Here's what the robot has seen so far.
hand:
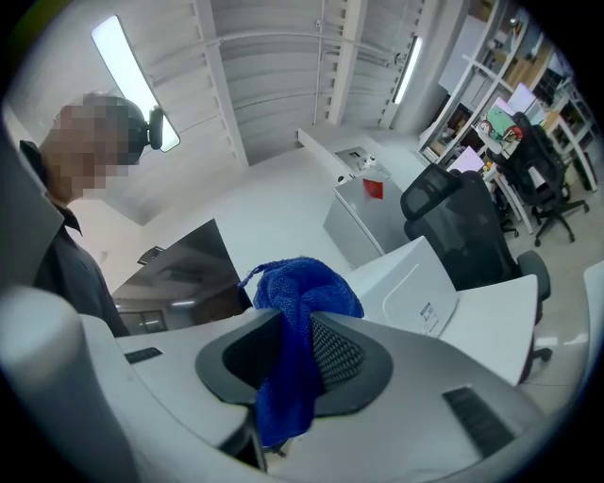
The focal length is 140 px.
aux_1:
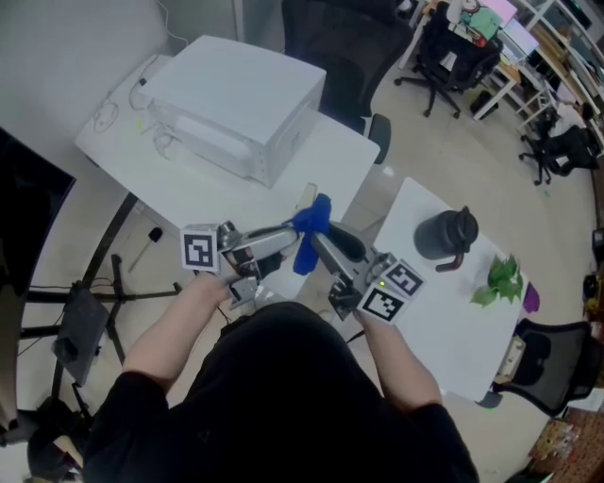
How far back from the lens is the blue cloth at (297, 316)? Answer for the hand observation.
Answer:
Around 0.10 metres.
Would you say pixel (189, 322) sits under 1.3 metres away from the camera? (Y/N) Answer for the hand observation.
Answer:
Y.
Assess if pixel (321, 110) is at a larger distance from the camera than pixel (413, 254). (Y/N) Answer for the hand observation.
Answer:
Y.
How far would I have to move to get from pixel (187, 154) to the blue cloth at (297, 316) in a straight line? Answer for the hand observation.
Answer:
Around 2.07 metres.
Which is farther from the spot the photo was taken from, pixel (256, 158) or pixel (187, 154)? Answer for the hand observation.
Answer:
Pixel (256, 158).
